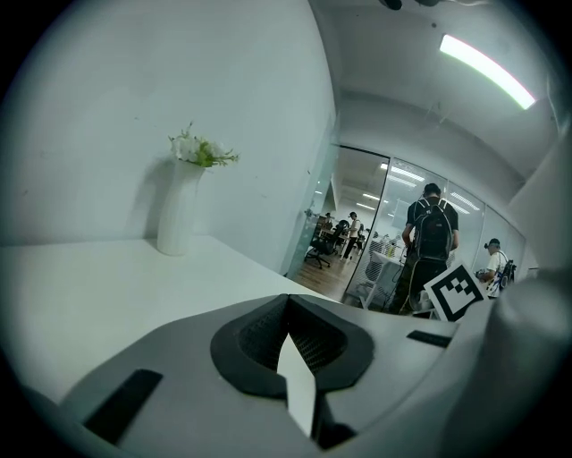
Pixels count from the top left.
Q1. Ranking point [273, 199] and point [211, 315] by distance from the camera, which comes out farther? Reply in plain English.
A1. That's point [273, 199].

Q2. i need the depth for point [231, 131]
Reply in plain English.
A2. The camera is 17.4 in from point [231, 131].

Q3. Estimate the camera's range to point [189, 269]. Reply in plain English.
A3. I'd say 10.8 in.

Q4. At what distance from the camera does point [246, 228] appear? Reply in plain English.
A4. About 29.5 in.

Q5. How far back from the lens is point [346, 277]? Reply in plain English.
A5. Somewhere near 106.6 in.

